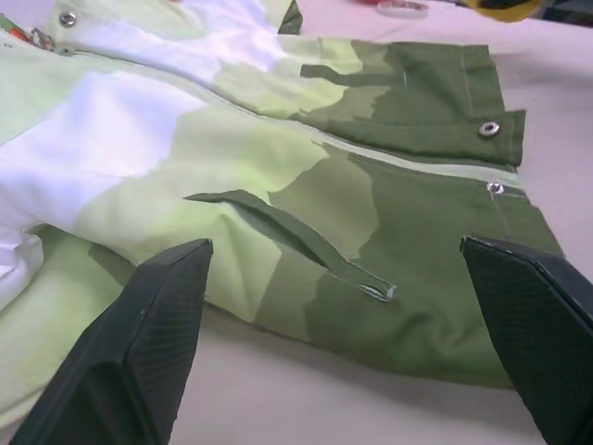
the point at x=283, y=130 z distance from camera ... 21.0 centimetres
depth of the point at x=338, y=275 ... 14.7 centimetres
camera-to-point at x=293, y=303 distance ... 14.2 centimetres
